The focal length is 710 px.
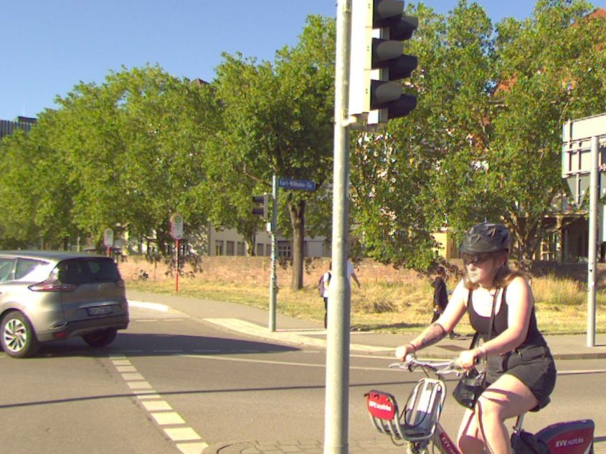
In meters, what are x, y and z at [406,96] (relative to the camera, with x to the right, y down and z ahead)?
(0.72, -0.87, 4.92)

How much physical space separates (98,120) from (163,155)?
32.8 feet

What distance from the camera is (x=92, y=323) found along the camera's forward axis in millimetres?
11599

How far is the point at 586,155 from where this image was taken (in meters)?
16.4

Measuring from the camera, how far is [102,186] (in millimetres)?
57026

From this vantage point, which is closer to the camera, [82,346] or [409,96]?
[409,96]

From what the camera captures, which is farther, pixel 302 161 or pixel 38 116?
pixel 38 116

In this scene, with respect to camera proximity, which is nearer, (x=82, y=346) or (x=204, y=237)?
(x=82, y=346)

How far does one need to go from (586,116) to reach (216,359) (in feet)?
34.3

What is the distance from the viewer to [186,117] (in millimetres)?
52690

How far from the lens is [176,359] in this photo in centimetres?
1138

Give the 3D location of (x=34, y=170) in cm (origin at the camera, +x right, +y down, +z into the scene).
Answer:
(-2307, -463, 6453)

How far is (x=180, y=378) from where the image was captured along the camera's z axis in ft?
31.0

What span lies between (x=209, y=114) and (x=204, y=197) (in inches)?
234

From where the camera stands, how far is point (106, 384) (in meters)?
9.03

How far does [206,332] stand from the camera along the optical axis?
15.5m

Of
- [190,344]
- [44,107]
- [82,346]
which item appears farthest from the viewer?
[44,107]

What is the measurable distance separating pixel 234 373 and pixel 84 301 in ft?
9.58

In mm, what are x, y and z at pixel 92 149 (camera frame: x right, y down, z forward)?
(-16581, -5879, 59096)

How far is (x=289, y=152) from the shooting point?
3112 centimetres

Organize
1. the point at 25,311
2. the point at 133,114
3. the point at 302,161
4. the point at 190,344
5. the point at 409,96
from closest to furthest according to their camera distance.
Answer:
the point at 409,96
the point at 25,311
the point at 190,344
the point at 302,161
the point at 133,114

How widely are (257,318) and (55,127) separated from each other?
5522 cm

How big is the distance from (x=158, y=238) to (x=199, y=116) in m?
13.9
